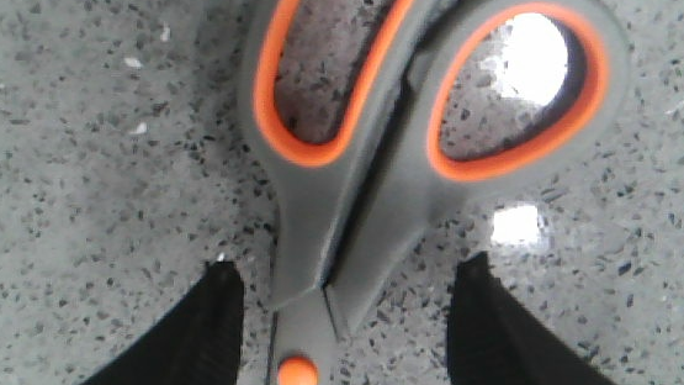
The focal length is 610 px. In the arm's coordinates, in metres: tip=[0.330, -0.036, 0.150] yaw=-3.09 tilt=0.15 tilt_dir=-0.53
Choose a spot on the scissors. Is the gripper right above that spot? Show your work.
Scissors: pixel (362, 193)
Spot straight below the gripper: (357, 251)
Error right in the image ~ 0.000 m
Error up in the image ~ 0.014 m
Image right, in the arm's axes = (cos(yaw), sin(yaw)) = (cos(-3.09), sin(-3.09)) = (-0.999, -0.052)
Image up, in the arm's axes = (-sin(yaw), cos(yaw)) = (0.052, -0.999)
Move = error right * image right + error up * image up = 0.000 * (-0.999, -0.052) + 0.014 * (0.052, -0.999) = (0.001, -0.014) m
Goal = tip + move = (0.330, -0.036) + (0.001, -0.014) = (0.331, -0.050) m
Length of the move = sqrt(0.001**2 + (-0.014)**2) = 0.014 m
Lined up (within 0.02 m)? 0.014 < 0.02, so yes
